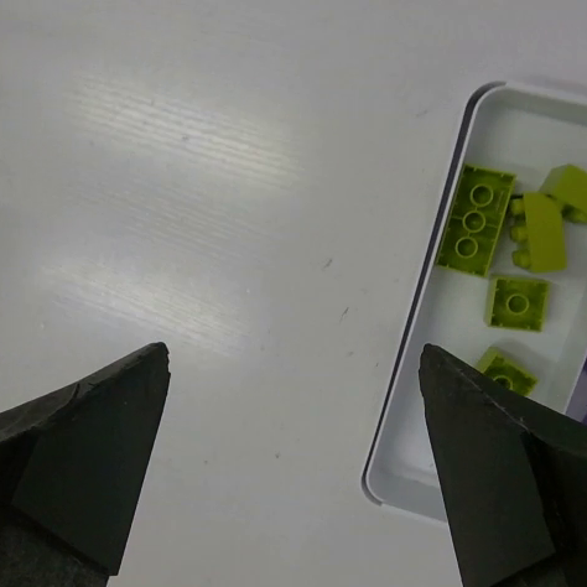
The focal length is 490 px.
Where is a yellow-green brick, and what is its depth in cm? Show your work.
Pixel: (538, 228)
Opposite edges: (533, 194), (541, 271)
Size in the image = sqrt((541 - 533)^2 + (271 - 194)^2) = 77 px
True size: about 4.5 cm
Distance = focal length * true size / size in the image = 490 * 4.5 / 77 = 28.6 cm
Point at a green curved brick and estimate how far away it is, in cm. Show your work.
Pixel: (495, 364)
Opposite edges: (483, 356), (532, 388)
Size in the image = sqrt((532 - 483)^2 + (388 - 356)^2) = 59 px
True size: about 3.5 cm
Distance = focal length * true size / size in the image = 490 * 3.5 / 59 = 29.1 cm
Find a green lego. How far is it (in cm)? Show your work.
Pixel: (474, 223)
Opposite edges: (461, 270), (489, 170)
Size in the image = sqrt((489 - 461)^2 + (270 - 170)^2) = 104 px
True size: about 6.2 cm
Distance = focal length * true size / size in the image = 490 * 6.2 / 104 = 29.2 cm
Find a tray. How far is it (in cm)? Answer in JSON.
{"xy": [524, 130], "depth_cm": 29.9}
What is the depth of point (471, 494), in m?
0.102
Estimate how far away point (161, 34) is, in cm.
33.1
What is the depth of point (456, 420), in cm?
11.2
